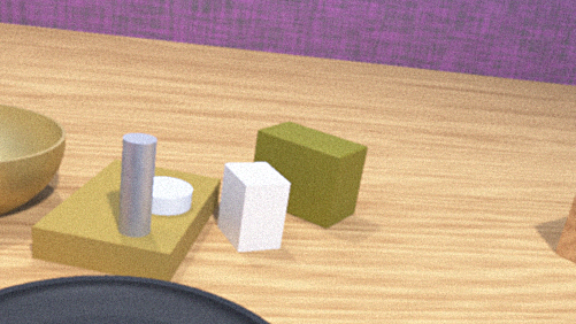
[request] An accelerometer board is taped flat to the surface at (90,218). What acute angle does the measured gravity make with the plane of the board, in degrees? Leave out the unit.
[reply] 90
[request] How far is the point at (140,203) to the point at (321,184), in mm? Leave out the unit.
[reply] 136
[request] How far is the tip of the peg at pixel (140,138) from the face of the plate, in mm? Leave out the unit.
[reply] 53
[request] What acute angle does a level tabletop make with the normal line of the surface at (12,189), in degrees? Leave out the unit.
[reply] 21
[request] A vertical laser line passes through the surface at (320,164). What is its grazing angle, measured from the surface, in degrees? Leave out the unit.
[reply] 0
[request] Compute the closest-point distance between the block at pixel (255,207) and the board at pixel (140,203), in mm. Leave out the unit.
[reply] 8
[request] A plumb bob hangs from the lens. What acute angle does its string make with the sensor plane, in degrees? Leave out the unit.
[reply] 19
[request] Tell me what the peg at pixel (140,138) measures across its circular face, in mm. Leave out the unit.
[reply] 17
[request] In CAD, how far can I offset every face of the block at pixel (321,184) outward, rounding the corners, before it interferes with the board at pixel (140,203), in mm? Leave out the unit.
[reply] 27
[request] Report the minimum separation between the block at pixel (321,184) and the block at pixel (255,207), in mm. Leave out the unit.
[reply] 30
